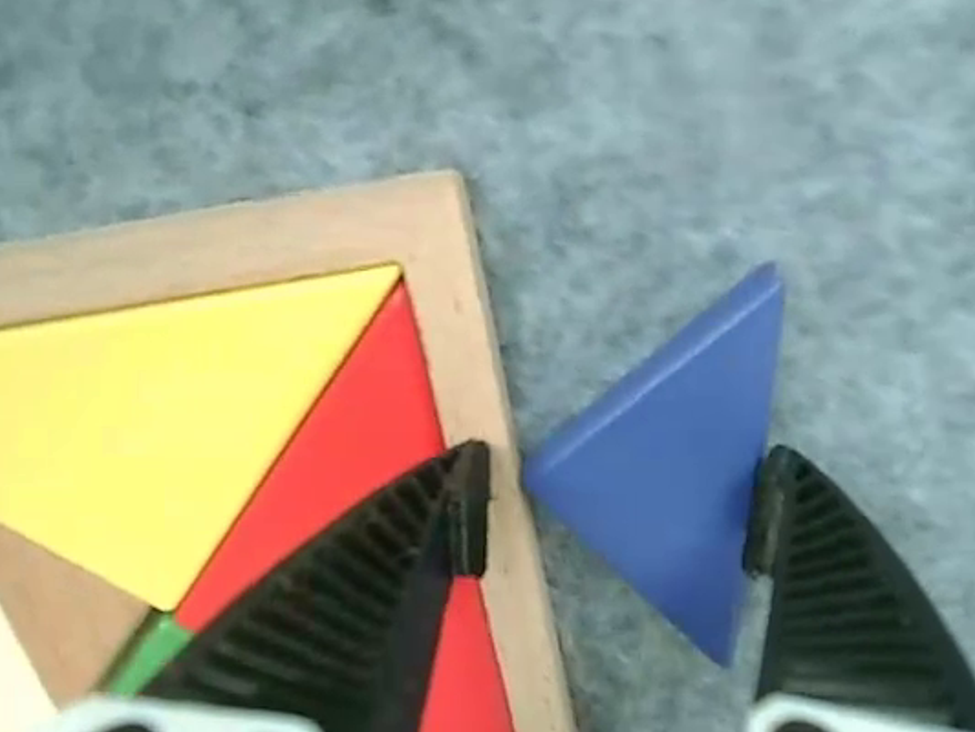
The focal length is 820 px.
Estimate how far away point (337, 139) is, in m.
0.111
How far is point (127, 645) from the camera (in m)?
0.132
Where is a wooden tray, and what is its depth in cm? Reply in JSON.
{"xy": [478, 291], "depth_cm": 10.9}
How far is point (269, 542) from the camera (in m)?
0.123
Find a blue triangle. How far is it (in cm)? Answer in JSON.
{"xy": [674, 458], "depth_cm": 11.4}
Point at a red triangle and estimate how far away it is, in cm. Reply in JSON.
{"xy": [350, 458], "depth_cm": 11.7}
